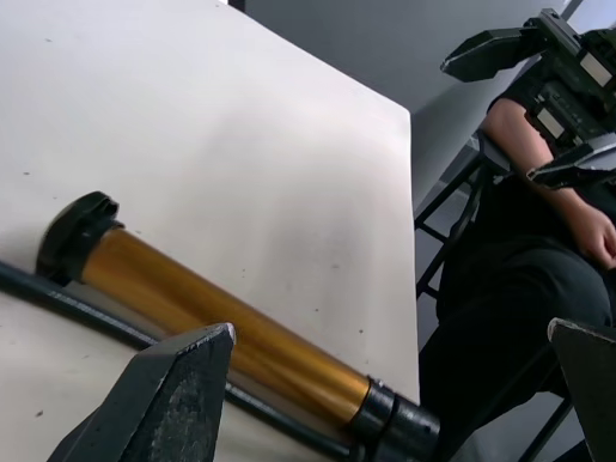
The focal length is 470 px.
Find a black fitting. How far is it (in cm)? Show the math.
Position in the image: (77, 230)
Edge pixels: (46, 275), (108, 197)
Span in the image = sqrt((108 - 46)^2 + (275 - 197)^2) = 100 px
Real span: about 4.1 cm
Depth = focal length * real span / span in the image = 470 * 4.1 / 100 = 19.3 cm
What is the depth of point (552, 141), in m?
0.283
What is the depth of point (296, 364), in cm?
21.0
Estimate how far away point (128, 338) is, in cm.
20.1
